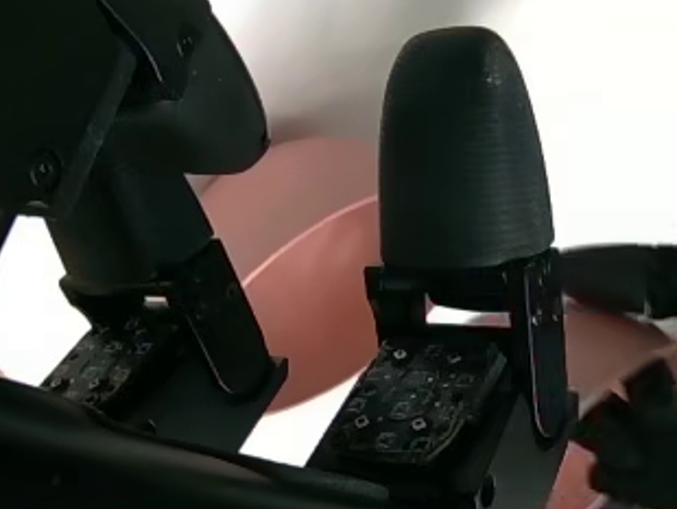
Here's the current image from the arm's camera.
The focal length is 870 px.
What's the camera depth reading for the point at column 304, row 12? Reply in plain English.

Approximately 286 millimeters.

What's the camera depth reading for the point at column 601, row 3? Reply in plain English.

Approximately 383 millimeters.

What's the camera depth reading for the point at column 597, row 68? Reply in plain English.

Approximately 423 millimeters.

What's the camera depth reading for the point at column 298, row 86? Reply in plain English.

Approximately 309 millimeters.

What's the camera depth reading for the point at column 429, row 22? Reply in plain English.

Approximately 326 millimeters.

